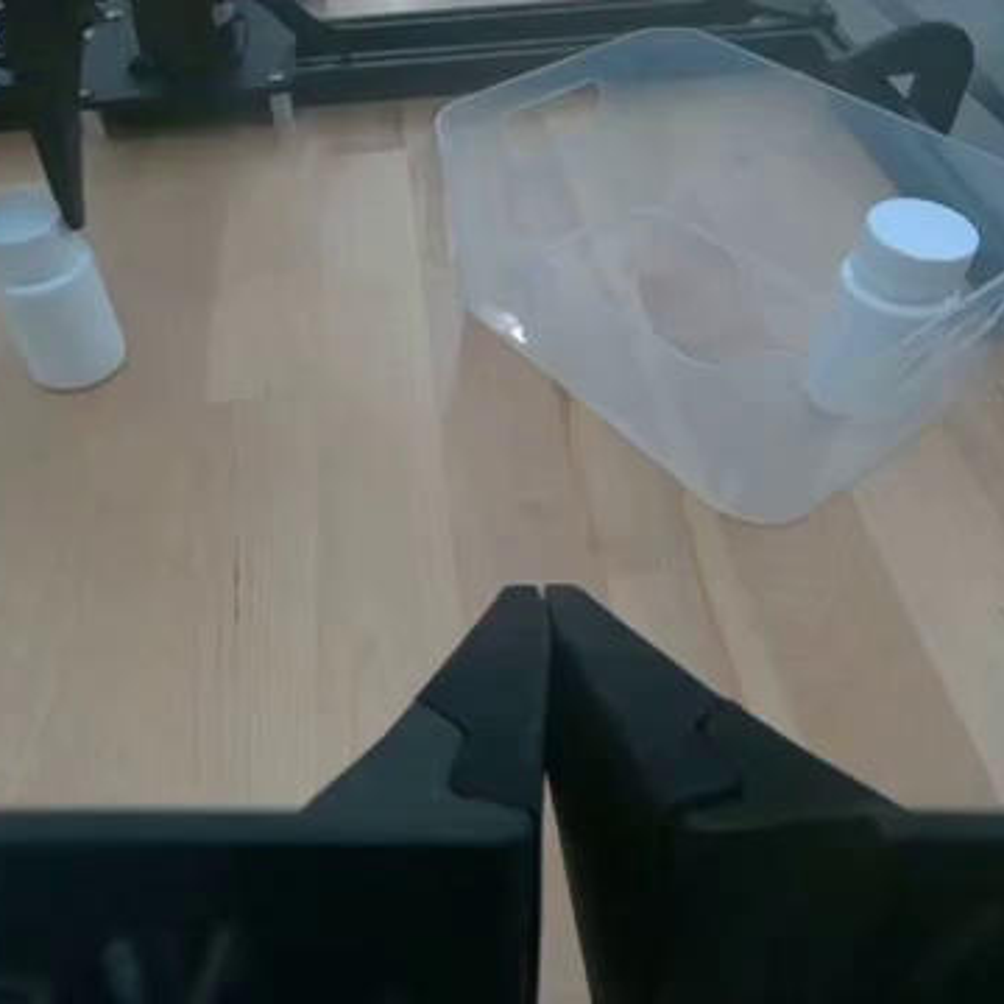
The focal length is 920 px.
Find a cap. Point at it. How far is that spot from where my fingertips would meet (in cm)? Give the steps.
Where the fingertips would meet: pixel (538, 665), depth ≈ 10.9 cm
Cap: pixel (918, 238), depth ≈ 29.7 cm
Ahead = object depth - fingertip depth = 29.7 - 10.9 = 18.8 cm
Right of the fingertips ≈ 14.3 cm
Down from the fingertips ≈ -10.8 cm
Total distance = √(ahead² + right² + down²) = √(18.8² + 14.3² + (-10.8)²) = 26.0 cm
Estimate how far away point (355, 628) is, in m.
0.29
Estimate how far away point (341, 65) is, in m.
0.53
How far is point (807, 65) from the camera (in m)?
0.53
